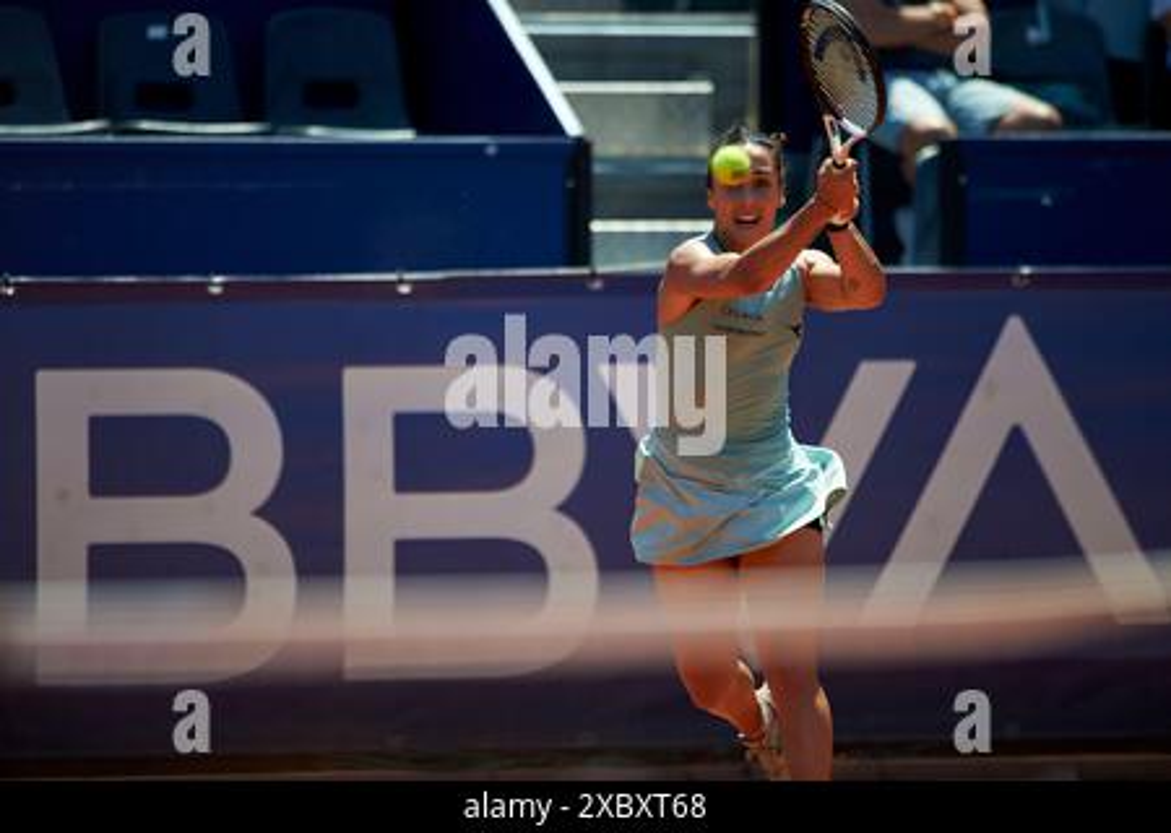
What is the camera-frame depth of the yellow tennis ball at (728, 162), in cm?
1113.3
